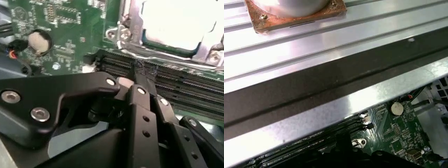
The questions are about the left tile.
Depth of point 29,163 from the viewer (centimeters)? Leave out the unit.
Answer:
6.7
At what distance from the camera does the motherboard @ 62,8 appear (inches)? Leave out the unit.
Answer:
6.8
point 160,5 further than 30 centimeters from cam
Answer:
no
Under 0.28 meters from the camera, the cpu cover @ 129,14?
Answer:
yes
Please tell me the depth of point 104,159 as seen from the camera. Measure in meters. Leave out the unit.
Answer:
0.071
